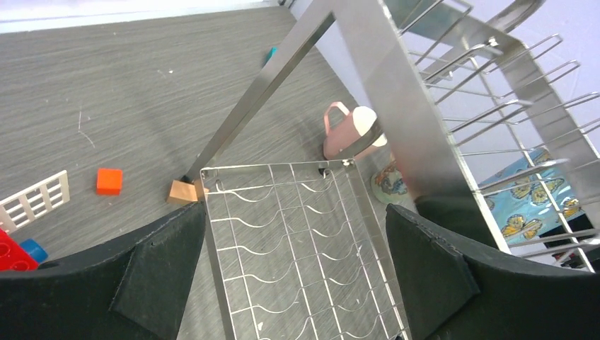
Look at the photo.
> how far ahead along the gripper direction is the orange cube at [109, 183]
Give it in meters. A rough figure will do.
Moving straight along its axis, the tool tip reaches the level of the orange cube at [109, 183] after 0.14 m.
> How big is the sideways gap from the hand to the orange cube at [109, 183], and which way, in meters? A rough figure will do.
The lateral move that lines the hand up with the orange cube at [109, 183] is 0.23 m to the left.
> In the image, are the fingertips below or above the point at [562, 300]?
The fingertips appear above the point at [562, 300] in the image.
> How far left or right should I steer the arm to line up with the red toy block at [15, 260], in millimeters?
The arm's lateral step to align the jaws with the red toy block at [15, 260] is 181 mm to the left.
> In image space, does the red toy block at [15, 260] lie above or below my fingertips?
The red toy block at [15, 260] appears below the fingertips in the frame.
